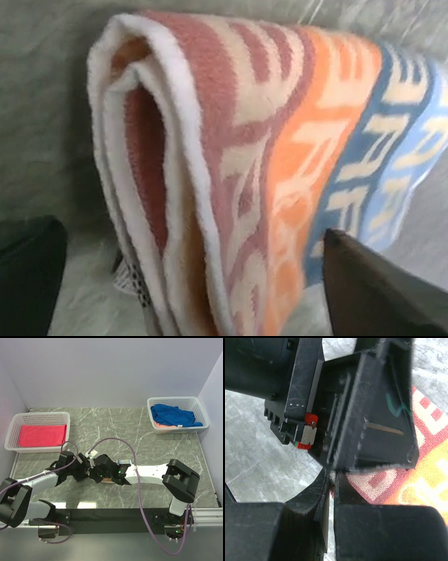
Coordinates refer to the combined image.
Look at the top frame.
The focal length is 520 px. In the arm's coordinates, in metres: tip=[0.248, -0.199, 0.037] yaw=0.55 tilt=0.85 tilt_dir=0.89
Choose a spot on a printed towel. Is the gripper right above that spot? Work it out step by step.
Printed towel: at (239, 212)
Going straight down, the gripper lands at: (189, 237)
Error right in the image ~ 0.008 m
Error up in the image ~ 0.011 m
Image right, in the arm's axes = (cos(yaw), sin(yaw)) = (cos(0.55), sin(0.55)) = (0.853, 0.523)
Image up, in the arm's axes = (-sin(yaw), cos(yaw)) = (-0.523, 0.853)
Move = error right * image right + error up * image up = 0.008 * (0.853, 0.523) + 0.011 * (-0.523, 0.853) = (0.001, 0.014) m
Goal = tip + move = (0.248, -0.199) + (0.001, 0.014) = (0.249, -0.185) m
Length of the move = sqrt(0.001**2 + 0.014**2) = 0.014 m
Lined up (within 0.02 m)? 0.014 < 0.02, so yes
